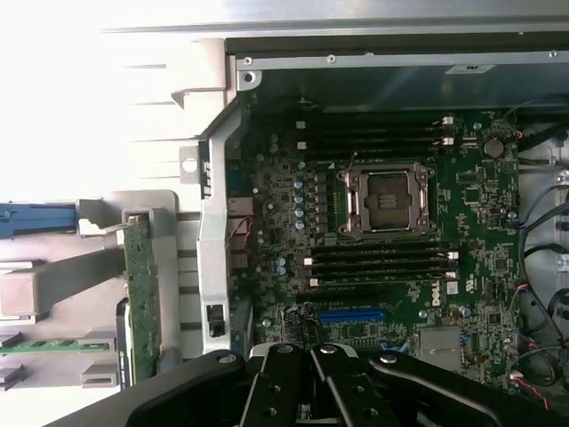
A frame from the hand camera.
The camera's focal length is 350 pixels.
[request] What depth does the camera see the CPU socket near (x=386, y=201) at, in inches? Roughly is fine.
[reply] About 14 inches.
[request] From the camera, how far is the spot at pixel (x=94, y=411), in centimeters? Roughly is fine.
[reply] About 8 centimeters.
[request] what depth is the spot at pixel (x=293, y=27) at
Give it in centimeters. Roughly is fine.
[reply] About 37 centimeters.
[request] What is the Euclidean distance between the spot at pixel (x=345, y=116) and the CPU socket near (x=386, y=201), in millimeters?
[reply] About 96 millimeters.
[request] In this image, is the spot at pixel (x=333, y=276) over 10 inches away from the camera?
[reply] Yes.
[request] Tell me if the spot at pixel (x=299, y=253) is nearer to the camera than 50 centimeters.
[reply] Yes.
